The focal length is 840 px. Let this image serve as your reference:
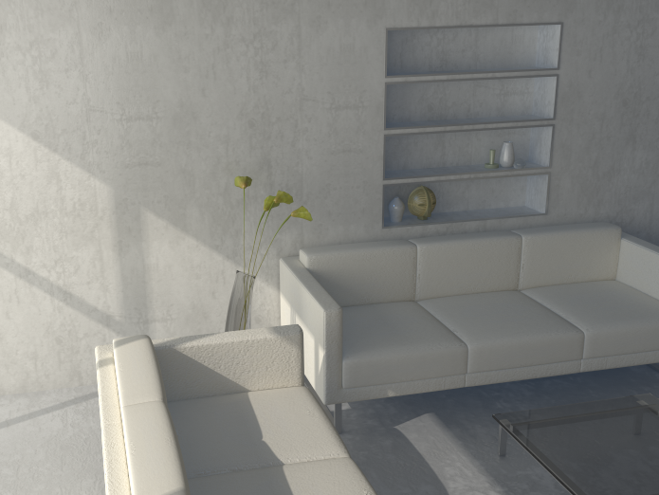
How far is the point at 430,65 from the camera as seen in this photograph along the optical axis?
444 centimetres

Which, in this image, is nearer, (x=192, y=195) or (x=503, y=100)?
(x=192, y=195)

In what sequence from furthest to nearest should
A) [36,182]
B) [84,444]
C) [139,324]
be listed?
[139,324]
[36,182]
[84,444]

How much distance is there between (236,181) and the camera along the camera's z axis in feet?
12.8

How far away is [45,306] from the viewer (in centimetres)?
397

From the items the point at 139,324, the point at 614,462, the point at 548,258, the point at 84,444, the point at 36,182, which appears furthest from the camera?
the point at 548,258

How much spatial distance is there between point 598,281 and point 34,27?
10.0ft

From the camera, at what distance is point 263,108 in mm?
4024

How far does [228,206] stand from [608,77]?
6.84ft

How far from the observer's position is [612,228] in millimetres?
4490

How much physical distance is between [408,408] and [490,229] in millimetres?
1158

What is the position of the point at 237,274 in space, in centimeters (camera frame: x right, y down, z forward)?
(-41, 12, 375)

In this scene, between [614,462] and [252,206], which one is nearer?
[614,462]

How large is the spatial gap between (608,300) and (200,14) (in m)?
2.38

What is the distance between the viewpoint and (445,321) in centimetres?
397

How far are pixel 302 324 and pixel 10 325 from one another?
4.62 feet

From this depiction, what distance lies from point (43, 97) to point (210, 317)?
133 centimetres

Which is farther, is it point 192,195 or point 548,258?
point 548,258

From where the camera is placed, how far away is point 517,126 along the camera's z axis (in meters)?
4.43

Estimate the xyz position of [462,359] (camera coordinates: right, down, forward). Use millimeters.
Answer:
(580, 494, 3718)

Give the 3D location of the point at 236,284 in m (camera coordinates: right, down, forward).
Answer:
(-0.42, 0.17, 3.75)

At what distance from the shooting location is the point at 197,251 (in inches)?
162

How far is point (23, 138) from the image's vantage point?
12.3ft
